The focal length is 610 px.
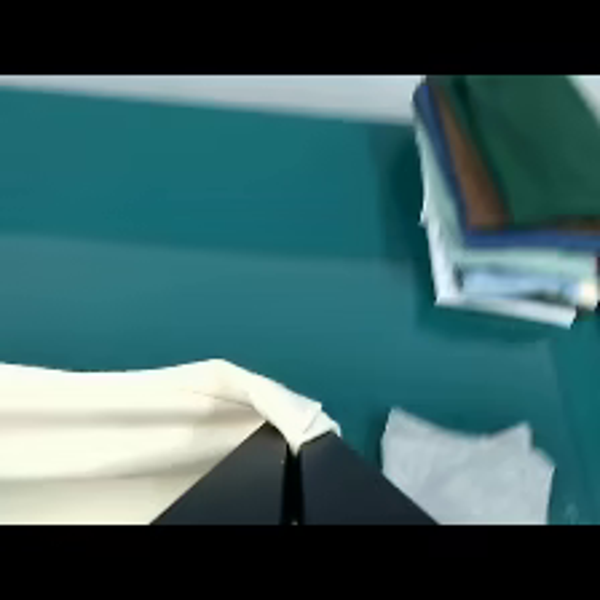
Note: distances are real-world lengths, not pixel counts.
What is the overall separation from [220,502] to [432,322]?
2.161ft

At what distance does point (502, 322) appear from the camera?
2.449 feet

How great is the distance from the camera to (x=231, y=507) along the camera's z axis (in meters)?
0.109

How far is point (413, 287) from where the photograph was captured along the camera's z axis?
0.754 m

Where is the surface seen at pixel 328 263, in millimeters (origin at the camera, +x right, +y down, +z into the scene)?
(84, -86, 760)

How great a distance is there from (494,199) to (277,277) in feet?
0.850

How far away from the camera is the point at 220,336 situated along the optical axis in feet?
2.266

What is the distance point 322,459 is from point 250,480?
0.068ft

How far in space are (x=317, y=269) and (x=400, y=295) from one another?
0.106m

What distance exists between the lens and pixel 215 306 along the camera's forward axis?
71.1 cm

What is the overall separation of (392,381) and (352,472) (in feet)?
1.896

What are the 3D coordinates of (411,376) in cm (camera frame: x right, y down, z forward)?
(17.0, 4.9, 69.5)

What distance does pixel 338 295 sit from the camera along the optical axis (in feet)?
2.425

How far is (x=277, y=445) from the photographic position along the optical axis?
0.459 feet

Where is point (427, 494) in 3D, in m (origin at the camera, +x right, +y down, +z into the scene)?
(0.170, 0.164, 0.626)

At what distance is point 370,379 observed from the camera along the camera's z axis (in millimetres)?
686

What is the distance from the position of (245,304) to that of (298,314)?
0.064m

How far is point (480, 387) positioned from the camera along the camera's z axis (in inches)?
27.51
